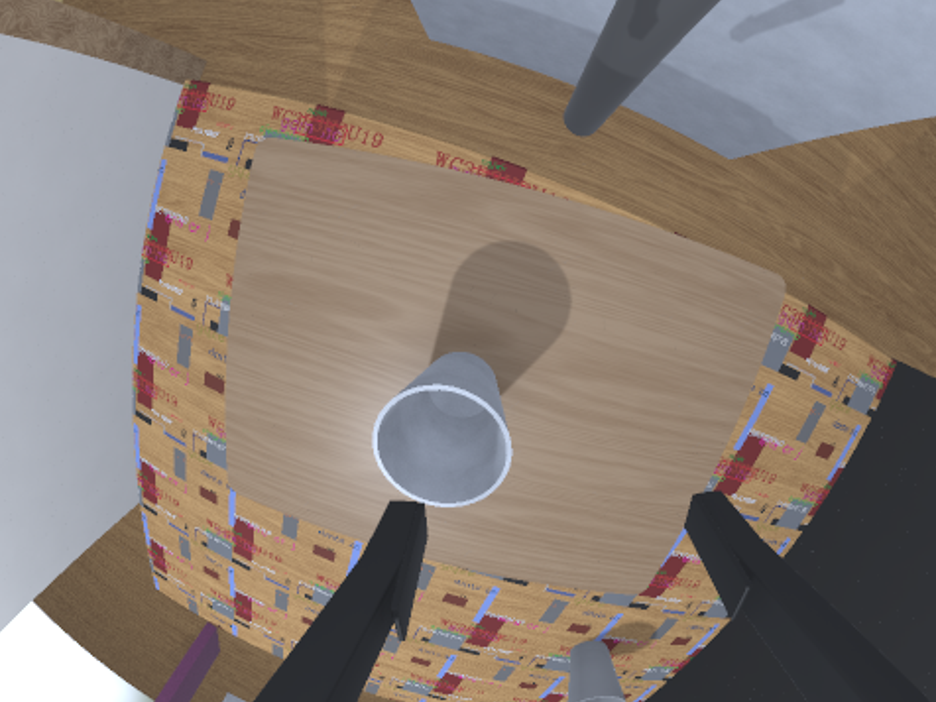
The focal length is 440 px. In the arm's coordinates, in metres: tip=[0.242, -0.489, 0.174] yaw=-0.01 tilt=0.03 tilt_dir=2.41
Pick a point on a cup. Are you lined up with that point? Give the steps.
Cup: pixel (445, 433)
Spot straight below the gripper: (531, 328)
Gap right in the picture ≈ -0.066 m
Gap up in the picture ≈ -0.077 m
Picture right, in the arm's axes = (cos(yaw), sin(yaw)) = (cos(-0.01), sin(-0.01)) = (1.000, -0.010)
Picture up, in the arm's axes = (-sin(yaw), cos(yaw)) = (0.010, 1.000)
Move = gap right * picture right + gap up * picture up = -0.066 * (1.000, -0.010) + (-0.077) * (0.010, 1.000) = (-0.067, -0.076) m
Target = tip + move = (0.242, -0.489) + (-0.067, -0.076) = (0.175, -0.565) m
Distance to move = sqrt((-0.067)^2 + (-0.076)^2) = 0.101 m
Lined up (within 0.02 m)? 0.101 >= 0.02, so no
